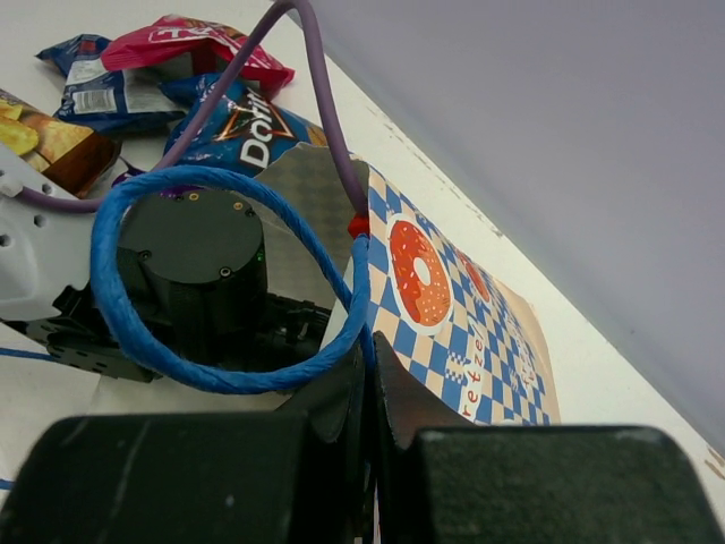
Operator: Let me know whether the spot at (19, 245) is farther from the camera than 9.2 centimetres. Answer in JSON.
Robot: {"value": true}
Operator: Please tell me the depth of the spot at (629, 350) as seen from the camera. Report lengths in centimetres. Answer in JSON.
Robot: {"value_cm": 61.7}
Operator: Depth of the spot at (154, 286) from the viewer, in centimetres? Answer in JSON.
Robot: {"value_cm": 19.8}
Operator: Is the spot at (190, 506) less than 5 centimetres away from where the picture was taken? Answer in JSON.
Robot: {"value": true}
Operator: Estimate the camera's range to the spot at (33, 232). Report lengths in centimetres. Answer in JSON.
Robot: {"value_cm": 20.2}
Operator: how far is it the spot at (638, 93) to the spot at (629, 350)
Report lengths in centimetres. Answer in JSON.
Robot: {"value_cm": 33.8}
